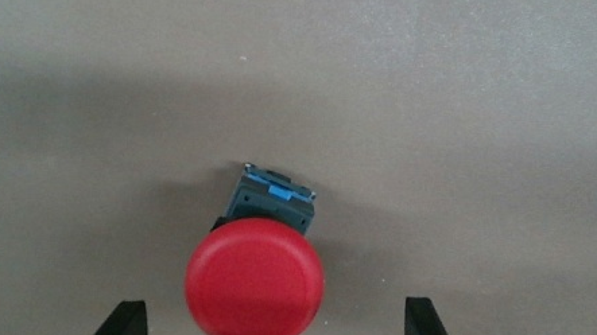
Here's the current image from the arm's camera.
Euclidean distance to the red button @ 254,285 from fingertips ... 0.015 meters.
